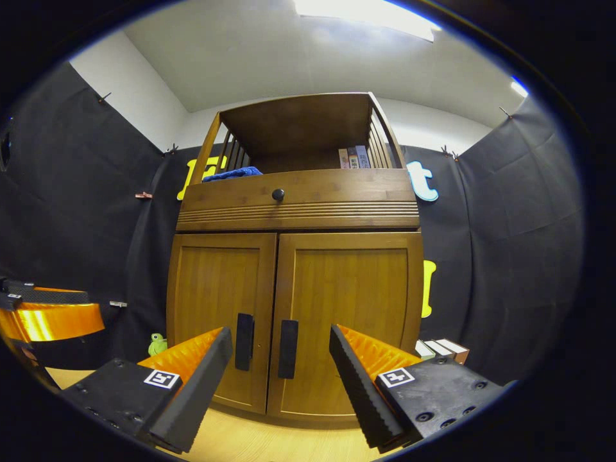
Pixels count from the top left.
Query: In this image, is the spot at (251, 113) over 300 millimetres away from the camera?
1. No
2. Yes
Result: 2
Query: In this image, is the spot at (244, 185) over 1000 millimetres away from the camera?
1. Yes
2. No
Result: 2
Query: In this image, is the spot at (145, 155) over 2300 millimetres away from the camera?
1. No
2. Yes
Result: 1
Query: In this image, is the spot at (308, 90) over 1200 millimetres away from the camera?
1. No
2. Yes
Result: 2
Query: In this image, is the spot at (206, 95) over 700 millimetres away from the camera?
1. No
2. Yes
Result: 2
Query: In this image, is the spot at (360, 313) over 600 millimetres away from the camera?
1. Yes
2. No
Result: 2
